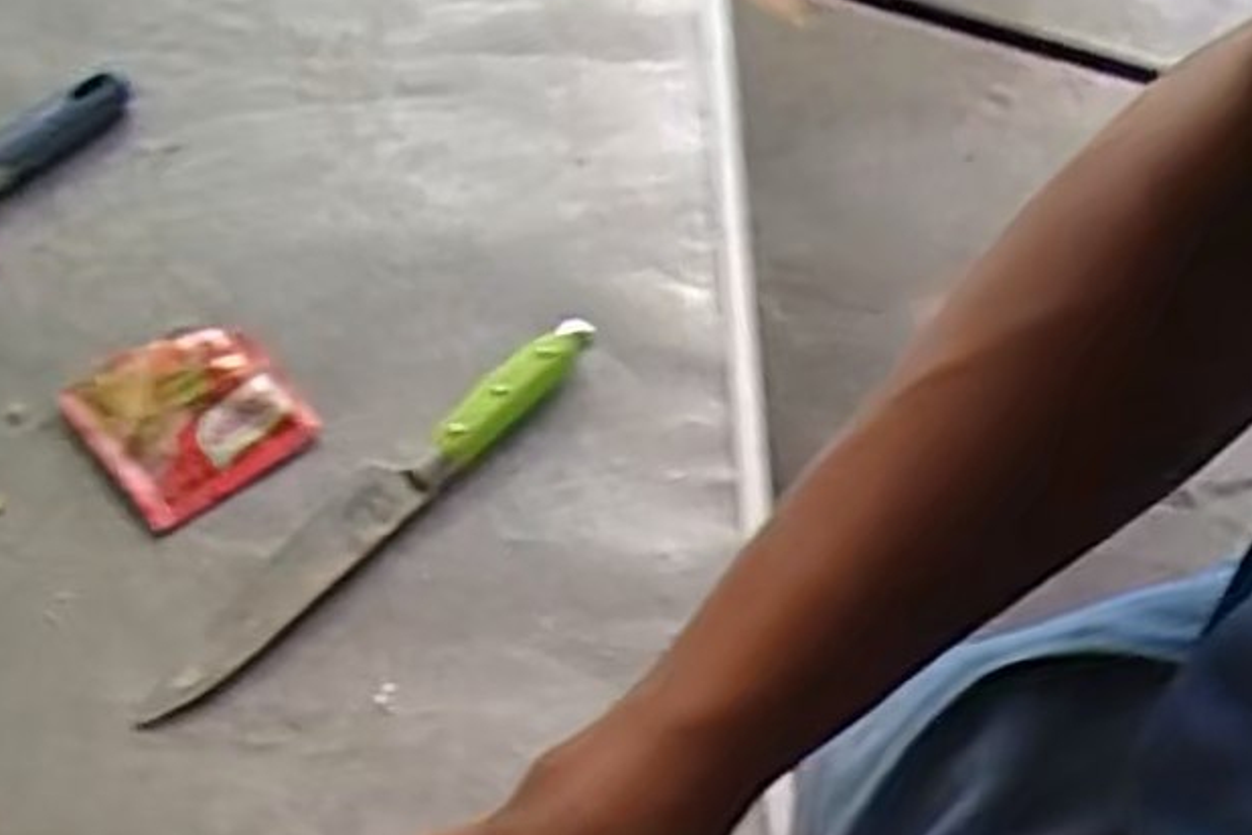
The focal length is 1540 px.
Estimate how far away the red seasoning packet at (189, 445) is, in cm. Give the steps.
Opposite edges: (101, 475), (271, 361)
Real size across the view ≈ 8.3 cm
Size in the image = √((271 − 101)² + (475 − 361)²) = 205 px
Distance = focal length × real size / size in the image = 1540 × 8.3 / 205 = 62.4 cm
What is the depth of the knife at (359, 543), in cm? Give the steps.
Opposite edges: (136, 723), (588, 322)
Real size across the view ≈ 23.9 cm
Size in the image = √((588 − 136)² + (723 − 322)²) = 604 px
Distance = focal length × real size / size in the image = 1540 × 23.9 / 604 = 60.9 cm
